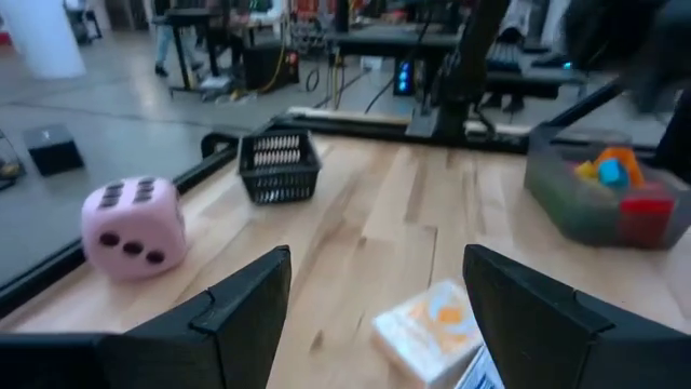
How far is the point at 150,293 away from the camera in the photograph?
1.104 ft

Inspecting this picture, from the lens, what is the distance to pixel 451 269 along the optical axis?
0.366 meters

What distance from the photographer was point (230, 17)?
440.4 cm

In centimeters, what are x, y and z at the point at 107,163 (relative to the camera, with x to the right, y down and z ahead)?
(-186.9, -26.3, 268.3)

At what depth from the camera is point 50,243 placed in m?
1.810

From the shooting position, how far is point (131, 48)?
6.107 metres

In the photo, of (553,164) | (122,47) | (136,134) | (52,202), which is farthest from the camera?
(122,47)

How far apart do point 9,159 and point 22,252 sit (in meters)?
1.343

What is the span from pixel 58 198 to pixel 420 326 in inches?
107.68

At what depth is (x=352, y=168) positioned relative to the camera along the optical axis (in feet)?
1.925

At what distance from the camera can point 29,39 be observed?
4458mm

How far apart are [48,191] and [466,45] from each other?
9.213 ft

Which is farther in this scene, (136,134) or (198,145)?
(136,134)

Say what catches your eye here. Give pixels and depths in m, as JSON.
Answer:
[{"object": "card pack", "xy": [425, 331], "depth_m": 0.275}]

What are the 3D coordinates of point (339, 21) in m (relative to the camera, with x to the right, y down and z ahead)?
(-0.031, -0.600, 1.183)

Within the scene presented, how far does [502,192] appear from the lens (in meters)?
0.512

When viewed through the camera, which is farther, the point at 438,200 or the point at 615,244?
the point at 438,200

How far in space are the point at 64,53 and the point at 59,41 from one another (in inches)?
5.78
